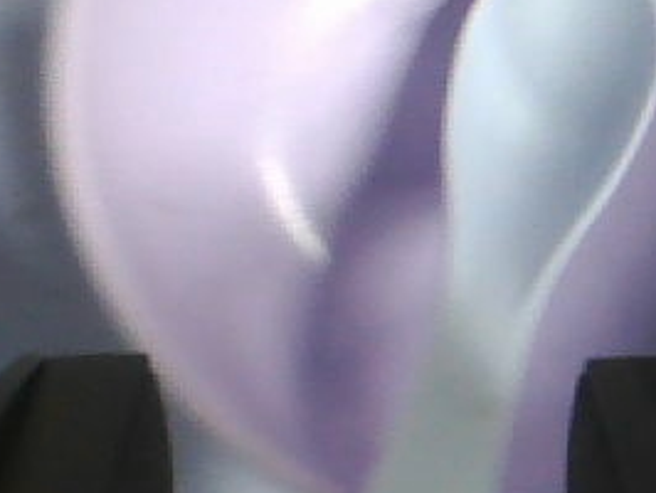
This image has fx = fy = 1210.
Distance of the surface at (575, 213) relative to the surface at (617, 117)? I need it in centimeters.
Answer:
roughly 2.1 cm
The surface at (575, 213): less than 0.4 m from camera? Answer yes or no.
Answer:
yes
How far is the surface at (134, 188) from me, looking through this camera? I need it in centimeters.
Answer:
roughly 18.8 cm
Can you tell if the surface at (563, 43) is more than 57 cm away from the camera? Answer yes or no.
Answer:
no
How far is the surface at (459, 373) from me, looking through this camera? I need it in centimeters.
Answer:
roughly 17.6 cm
